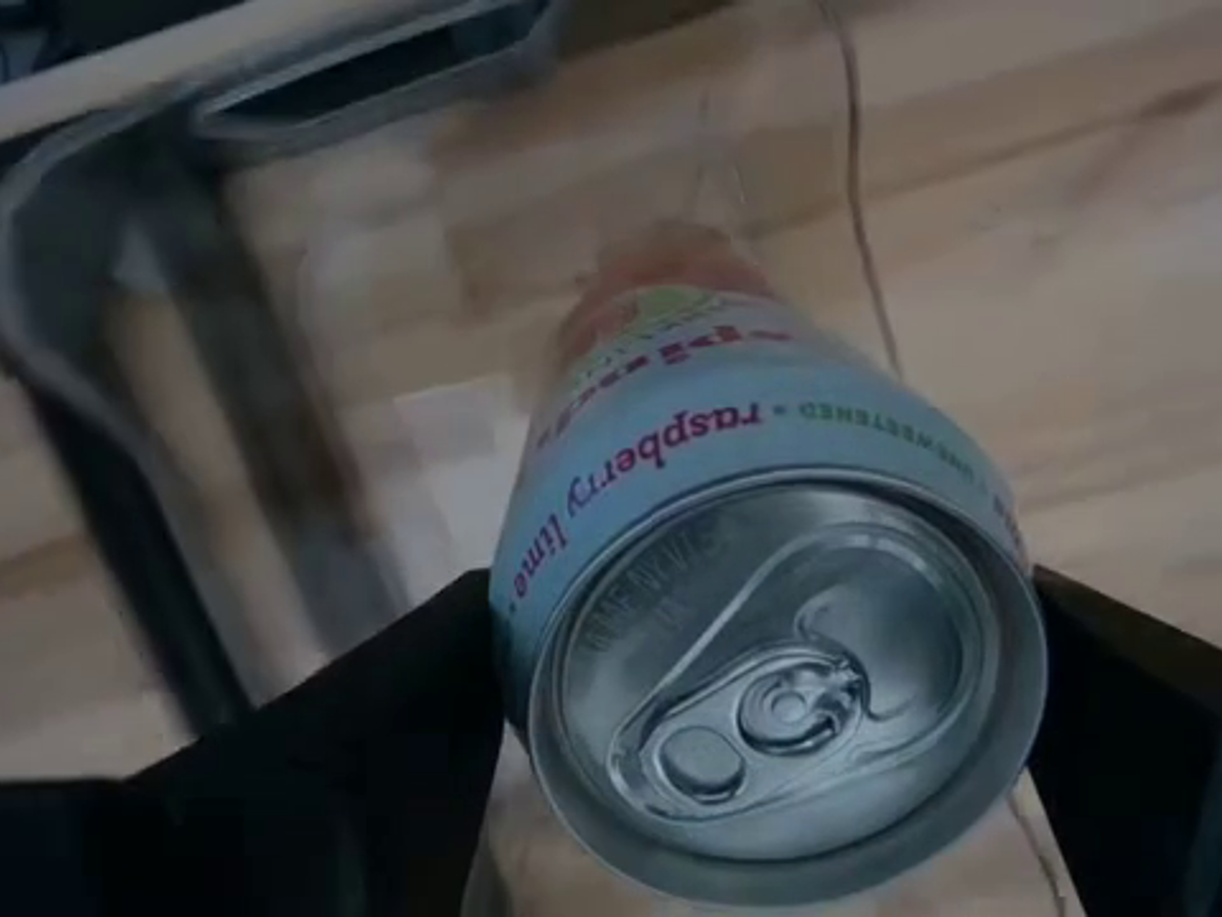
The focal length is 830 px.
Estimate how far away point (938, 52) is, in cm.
25.0
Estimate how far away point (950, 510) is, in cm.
8.2
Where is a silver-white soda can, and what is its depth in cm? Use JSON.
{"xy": [772, 653], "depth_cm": 8.7}
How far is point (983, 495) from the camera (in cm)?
8.6
